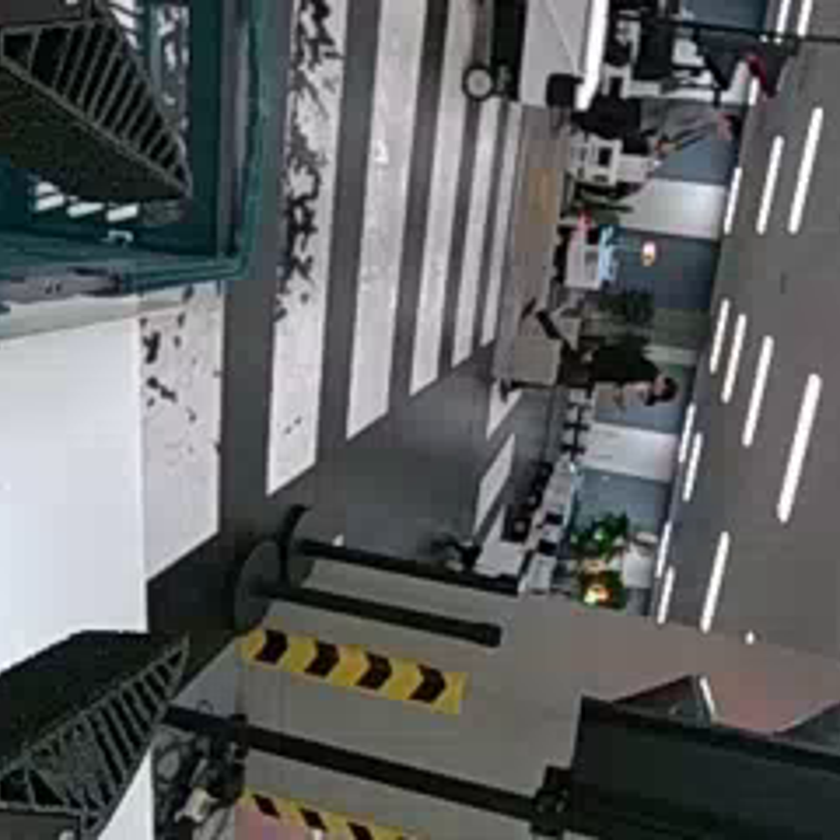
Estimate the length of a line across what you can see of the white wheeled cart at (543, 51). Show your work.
Real span ≈ 61.8 cm
Edge pixels: (490, 47), (602, 56)
Apparent span = √((602 − 490)² + (56 − 47)²) = 112 px
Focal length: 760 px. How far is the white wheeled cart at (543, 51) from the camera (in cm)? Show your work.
Distance = focal length × real span ÷ apparent span = 760 × 61.8 ÷ 112 = 419.4 cm
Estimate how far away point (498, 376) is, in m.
6.845
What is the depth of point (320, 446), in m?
3.060
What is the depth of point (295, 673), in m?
2.613
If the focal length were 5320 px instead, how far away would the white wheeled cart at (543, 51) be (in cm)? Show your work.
Distance = focal length × real span ÷ apparent span = 5320 × 61.8 ÷ 112 = 2935.5 cm
